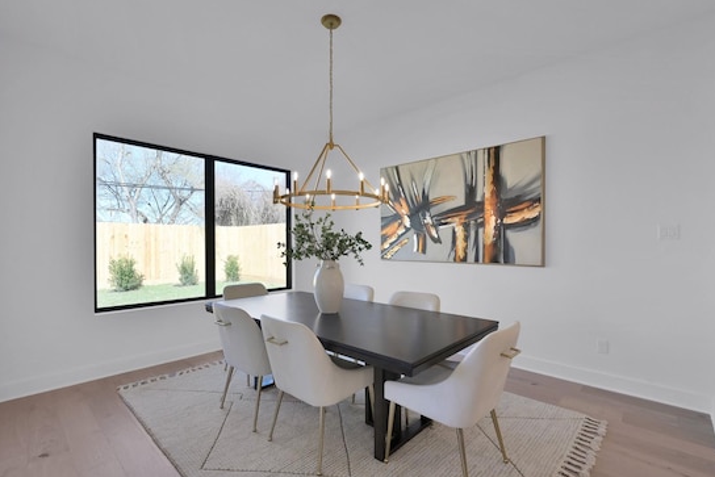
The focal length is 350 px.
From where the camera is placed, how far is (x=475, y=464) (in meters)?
1.89

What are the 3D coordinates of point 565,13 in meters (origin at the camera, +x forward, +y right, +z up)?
(2.50, 1.43, 1.55)

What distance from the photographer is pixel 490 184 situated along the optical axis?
3.48m

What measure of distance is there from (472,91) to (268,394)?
3.45 metres

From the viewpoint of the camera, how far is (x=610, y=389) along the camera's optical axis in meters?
2.88

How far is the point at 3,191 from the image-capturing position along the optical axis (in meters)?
2.57

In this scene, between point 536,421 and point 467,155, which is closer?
point 536,421

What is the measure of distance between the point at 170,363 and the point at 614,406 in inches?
150

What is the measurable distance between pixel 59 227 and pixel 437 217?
11.5 feet

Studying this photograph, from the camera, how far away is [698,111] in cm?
259

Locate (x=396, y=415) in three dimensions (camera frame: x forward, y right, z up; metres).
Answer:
(2.16, 0.24, -1.10)

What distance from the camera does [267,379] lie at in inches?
118

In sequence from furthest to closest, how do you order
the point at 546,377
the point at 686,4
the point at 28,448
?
the point at 546,377, the point at 686,4, the point at 28,448

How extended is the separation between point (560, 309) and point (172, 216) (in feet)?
12.6

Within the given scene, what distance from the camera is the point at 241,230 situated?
4201 mm

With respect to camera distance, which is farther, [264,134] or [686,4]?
[264,134]

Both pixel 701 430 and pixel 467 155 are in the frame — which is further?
pixel 467 155

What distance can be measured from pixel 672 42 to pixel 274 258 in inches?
168

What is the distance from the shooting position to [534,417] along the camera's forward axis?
243cm

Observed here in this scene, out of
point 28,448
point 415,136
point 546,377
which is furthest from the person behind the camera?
point 415,136

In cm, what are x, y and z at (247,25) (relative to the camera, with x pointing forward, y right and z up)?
(255, -80, 155)

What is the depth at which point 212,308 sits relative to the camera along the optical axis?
2.54 metres

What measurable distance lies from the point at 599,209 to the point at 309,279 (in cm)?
332
